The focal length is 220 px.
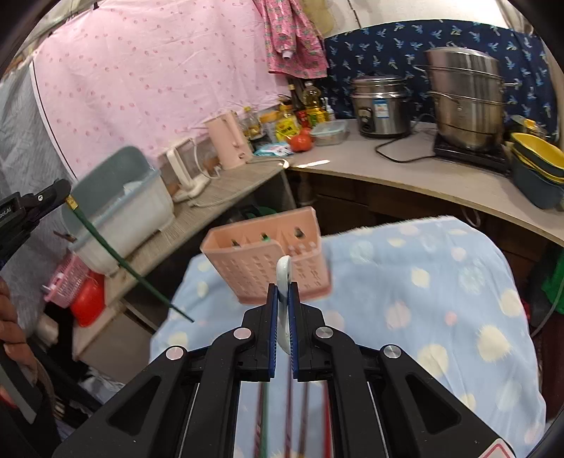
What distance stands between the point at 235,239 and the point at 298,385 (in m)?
0.27

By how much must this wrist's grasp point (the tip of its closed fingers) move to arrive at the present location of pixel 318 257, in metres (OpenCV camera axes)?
(0.051, -0.006, 0.195)

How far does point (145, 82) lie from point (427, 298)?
1125 millimetres

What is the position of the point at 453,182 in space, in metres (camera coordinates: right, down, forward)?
(0.455, -0.147, 0.442)

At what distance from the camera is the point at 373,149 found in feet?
2.33

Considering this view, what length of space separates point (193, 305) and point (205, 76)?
96.8 centimetres

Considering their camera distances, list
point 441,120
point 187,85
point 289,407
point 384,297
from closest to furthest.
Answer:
point 289,407
point 384,297
point 441,120
point 187,85

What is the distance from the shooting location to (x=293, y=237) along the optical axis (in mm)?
371

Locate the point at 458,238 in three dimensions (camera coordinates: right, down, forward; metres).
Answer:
(0.333, 0.003, 0.318)

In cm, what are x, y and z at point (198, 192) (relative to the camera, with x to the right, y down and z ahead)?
(-32.7, -17.3, 78.3)

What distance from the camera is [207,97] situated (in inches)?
32.12

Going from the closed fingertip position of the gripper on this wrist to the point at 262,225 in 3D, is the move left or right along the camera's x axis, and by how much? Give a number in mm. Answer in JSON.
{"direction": "left", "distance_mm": 37}

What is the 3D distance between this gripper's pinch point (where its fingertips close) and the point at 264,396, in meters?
0.24

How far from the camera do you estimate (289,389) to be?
0.860ft

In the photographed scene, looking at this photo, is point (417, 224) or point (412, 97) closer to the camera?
point (417, 224)

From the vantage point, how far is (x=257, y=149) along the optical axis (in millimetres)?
976

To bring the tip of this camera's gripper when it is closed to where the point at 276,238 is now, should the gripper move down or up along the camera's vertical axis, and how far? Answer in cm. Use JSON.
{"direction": "up", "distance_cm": 3.4}

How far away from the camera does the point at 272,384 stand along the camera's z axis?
276 millimetres

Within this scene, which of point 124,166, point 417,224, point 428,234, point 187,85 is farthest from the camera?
point 187,85

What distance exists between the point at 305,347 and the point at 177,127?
99.6 centimetres

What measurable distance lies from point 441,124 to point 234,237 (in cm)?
71.0

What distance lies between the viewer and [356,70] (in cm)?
83.6

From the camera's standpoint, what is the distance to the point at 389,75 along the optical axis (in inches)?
23.91

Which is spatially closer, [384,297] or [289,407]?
[289,407]

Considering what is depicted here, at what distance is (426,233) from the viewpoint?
0.37 m

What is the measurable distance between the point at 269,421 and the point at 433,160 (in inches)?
30.44

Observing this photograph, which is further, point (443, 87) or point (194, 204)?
point (194, 204)
